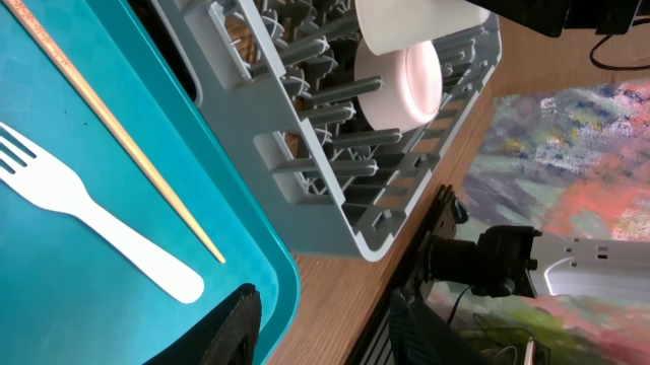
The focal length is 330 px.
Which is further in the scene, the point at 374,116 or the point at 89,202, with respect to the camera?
the point at 374,116

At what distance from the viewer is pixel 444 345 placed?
0.06 meters

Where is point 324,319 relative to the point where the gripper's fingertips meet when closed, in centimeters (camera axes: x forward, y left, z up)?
(27.6, 0.1, -12.1)

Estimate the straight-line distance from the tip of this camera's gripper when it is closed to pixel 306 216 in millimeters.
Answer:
167

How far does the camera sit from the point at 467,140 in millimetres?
721

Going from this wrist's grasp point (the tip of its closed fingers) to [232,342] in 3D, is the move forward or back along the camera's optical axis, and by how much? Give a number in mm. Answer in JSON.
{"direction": "back", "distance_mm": 26}

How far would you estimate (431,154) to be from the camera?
36.9 centimetres

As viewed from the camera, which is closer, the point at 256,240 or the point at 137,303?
the point at 137,303

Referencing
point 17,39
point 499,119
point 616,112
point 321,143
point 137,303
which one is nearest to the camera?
point 17,39

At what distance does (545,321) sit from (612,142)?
2.825ft

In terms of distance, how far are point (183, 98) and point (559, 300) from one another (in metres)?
1.47

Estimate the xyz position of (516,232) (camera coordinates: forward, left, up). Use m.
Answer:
(0.424, -0.247, -0.065)

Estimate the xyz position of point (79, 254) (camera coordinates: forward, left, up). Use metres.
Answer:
(0.198, 0.150, -0.044)

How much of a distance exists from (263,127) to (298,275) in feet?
0.52

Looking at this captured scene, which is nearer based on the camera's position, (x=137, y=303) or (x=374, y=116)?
(x=137, y=303)

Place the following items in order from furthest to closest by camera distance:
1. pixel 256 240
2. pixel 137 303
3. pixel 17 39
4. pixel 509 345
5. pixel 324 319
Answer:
pixel 509 345 → pixel 324 319 → pixel 256 240 → pixel 137 303 → pixel 17 39

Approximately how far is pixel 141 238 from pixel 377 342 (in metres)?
0.33

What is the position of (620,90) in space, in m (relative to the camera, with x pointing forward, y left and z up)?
(0.714, -0.644, 0.202)

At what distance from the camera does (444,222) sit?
1.809ft

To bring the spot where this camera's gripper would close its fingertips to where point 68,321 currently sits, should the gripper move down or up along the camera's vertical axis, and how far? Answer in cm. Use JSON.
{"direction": "down", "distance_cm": 4.9}

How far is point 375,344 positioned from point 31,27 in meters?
0.44

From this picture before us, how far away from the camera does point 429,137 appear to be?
40.4 centimetres

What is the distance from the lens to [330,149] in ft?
1.20

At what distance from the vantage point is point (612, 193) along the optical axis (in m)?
0.86

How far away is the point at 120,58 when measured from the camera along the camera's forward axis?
0.22 meters

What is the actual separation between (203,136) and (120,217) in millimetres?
79

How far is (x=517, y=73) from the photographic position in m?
0.80
